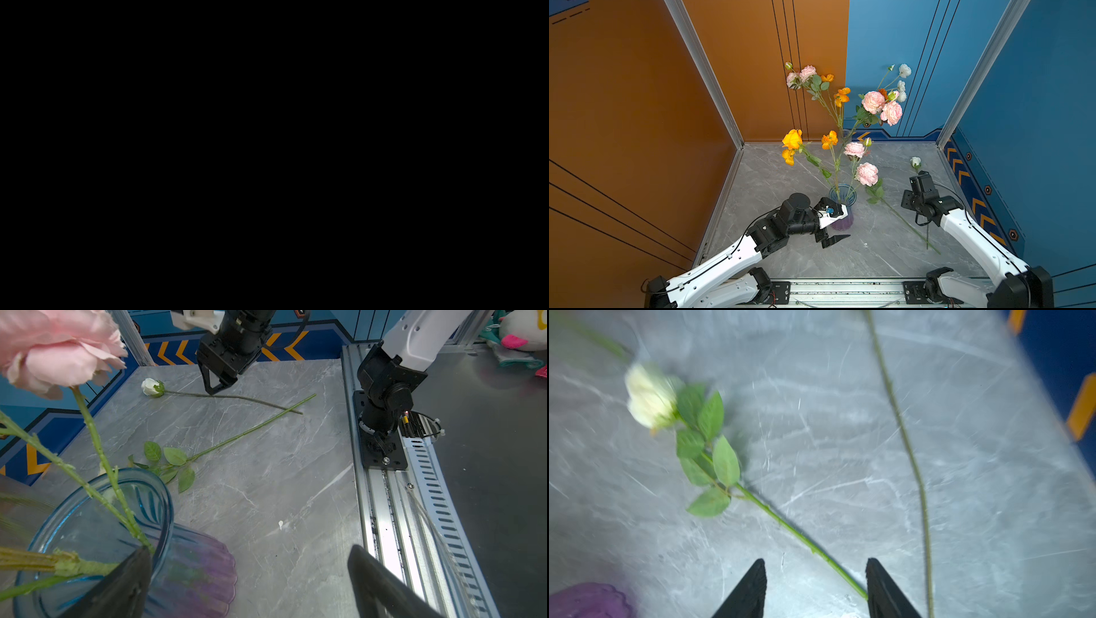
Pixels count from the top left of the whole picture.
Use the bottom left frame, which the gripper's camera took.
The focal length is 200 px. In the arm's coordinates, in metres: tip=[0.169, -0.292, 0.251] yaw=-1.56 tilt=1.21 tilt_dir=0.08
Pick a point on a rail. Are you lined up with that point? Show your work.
Rail: pixel (388, 530)
Where the gripper would land if lowered vertically: (279, 609)
Error right in the picture ~ 0.174 m
Error up in the picture ~ 0.086 m
Picture right, in the arm's axes = (cos(yaw), sin(yaw)) = (cos(-1.56), sin(-1.56)) = (0.011, -1.000)
Picture up, in the arm's axes = (-sin(yaw), cos(yaw)) = (1.000, 0.011)
Move = error right * picture right + error up * picture up = 0.174 * (0.011, -1.000) + 0.086 * (1.000, 0.011) = (0.088, -0.173) m
Target = tip + move = (0.169, -0.292) + (0.088, -0.173) = (0.257, -0.465) m
Distance to move = sqrt(0.088**2 + (-0.173)**2) = 0.194 m
Lined up (within 0.02 m)? 0.194 >= 0.02, so no
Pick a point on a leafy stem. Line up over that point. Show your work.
Leafy stem: pixel (174, 455)
Where the gripper would land if lowered vertically: (279, 609)
Error right in the picture ~ -0.192 m
Error up in the picture ~ 0.243 m
Picture right, in the arm's axes = (cos(yaw), sin(yaw)) = (cos(-1.56), sin(-1.56)) = (0.011, -1.000)
Picture up, in the arm's axes = (-sin(yaw), cos(yaw)) = (1.000, 0.011)
Move = error right * picture right + error up * picture up = -0.192 * (0.011, -1.000) + 0.243 * (1.000, 0.011) = (0.241, 0.195) m
Target = tip + move = (0.169, -0.292) + (0.241, 0.195) = (0.410, -0.097) m
Distance to move = sqrt(0.241**2 + 0.195**2) = 0.310 m
Already lined up (within 0.02 m)? 0.310 >= 0.02, so no
